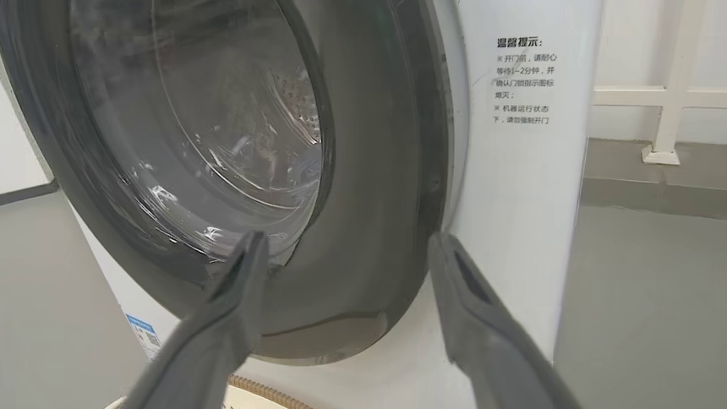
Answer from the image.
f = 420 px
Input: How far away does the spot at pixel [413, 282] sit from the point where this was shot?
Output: 254 mm.
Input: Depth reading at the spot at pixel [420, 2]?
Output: 175 mm.
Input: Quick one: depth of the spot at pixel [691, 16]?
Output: 709 mm.
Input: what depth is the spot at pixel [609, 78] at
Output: 821 mm.
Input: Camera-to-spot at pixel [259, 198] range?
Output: 374 mm.
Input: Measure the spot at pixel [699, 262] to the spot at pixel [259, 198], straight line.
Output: 793 mm.
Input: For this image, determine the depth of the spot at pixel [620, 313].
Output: 665 mm.
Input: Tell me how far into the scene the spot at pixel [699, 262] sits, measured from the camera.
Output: 759 mm.
